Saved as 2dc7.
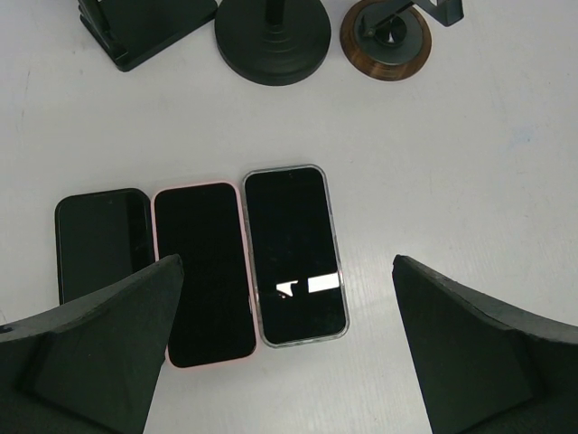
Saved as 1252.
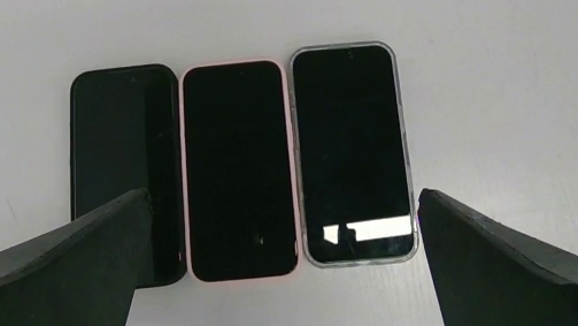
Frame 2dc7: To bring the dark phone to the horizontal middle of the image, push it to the right.
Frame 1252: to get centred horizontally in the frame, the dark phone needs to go right.
